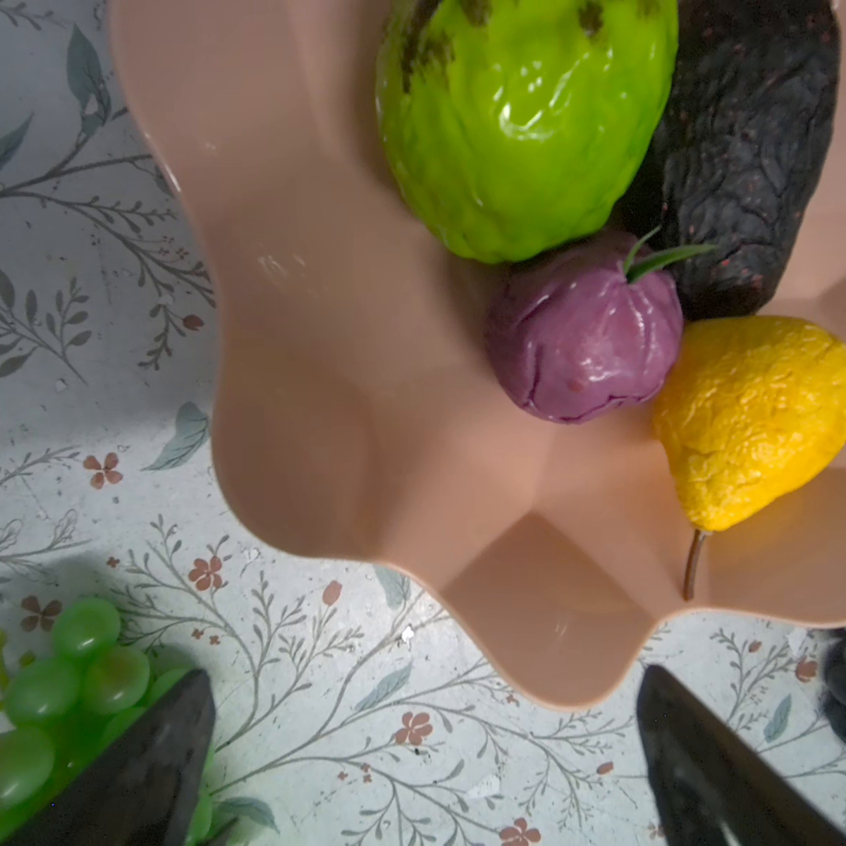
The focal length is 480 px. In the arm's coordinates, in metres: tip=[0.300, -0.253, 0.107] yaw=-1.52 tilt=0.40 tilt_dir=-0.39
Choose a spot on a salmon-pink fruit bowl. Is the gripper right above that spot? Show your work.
Salmon-pink fruit bowl: at (382, 460)
Spot straight below the gripper: (380, 532)
Error right in the image ≈ -0.002 m
Error up in the image ≈ 0.034 m
Image right, in the arm's axes = (cos(yaw), sin(yaw)) = (cos(-1.52), sin(-1.52)) = (0.051, -0.999)
Image up, in the arm's axes = (-sin(yaw), cos(yaw)) = (0.999, 0.051)
Move = error right × image right + error up × image up = -0.002 × (0.051, -0.999) + 0.034 × (0.999, 0.051) = (0.034, 0.004) m
Target = tip + move = (0.300, -0.253) + (0.034, 0.004) = (0.334, -0.249) m
Distance to move = √(0.034² + 0.004²) = 0.034 m
Lined up (within 0.02 m)? 0.034 ≥ 0.02, so no
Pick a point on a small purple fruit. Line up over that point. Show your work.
Small purple fruit: at (584, 327)
Spot straight below the gripper: (380, 532)
Error right in the image ≈ 0.050 m
Error up in the image ≈ 0.071 m
Image right, in the arm's axes = (cos(yaw), sin(yaw)) = (cos(-1.52), sin(-1.52)) = (0.051, -0.999)
Image up, in the arm's axes = (-sin(yaw), cos(yaw)) = (0.999, 0.051)
Move = error right × image right + error up × image up = 0.050 × (0.051, -0.999) + 0.071 × (0.999, 0.051) = (0.073, -0.046) m
Target = tip + move = (0.300, -0.253) + (0.073, -0.046) = (0.373, -0.299) m
Distance to move = √(0.073² + (-0.046)²) = 0.086 m
Lined up before moving (within 0.02 m)? 0.086 ≥ 0.02, so no
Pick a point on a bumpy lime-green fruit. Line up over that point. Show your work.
Bumpy lime-green fruit: at (523, 92)
Spot straight below the gripper: (380, 532)
Error right in the image ≈ 0.024 m
Error up in the image ≈ 0.114 m
Image right, in the arm's axes = (cos(yaw), sin(yaw)) = (cos(-1.52), sin(-1.52)) = (0.051, -0.999)
Image up, in the arm's axes = (-sin(yaw), cos(yaw)) = (0.999, 0.051)
Move = error right × image right + error up × image up = 0.024 × (0.051, -0.999) + 0.114 × (0.999, 0.051) = (0.115, -0.018) m
Target = tip + move = (0.300, -0.253) + (0.115, -0.018) = (0.415, -0.271) m
Distance to move = √(0.115² + (-0.018)²) = 0.116 m
Lined up before moving (within 0.02 m)? 0.116 ≥ 0.02, so no
